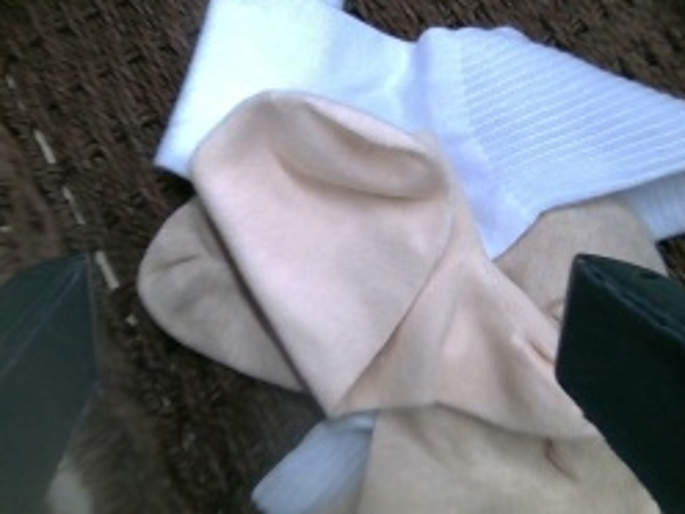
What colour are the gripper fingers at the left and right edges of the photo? They are very dark, close to black with a greenish tint.
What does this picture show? It shows a small pile of beige and white socks lying on a dark brown woven surface, with two dark gripper fingers at the sides.
Let me know the depth of the beige sock at pixel <379, 261>. Roughly 0.179 m.
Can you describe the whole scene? Several soft fabric items that look like socks are heaped loosely together, some beige and some white, with a ribbed white one towards the upper right. They rest on a dark brown, coarsely textured surface. The two dark fingers of a gripper reach in from the left and right edges.
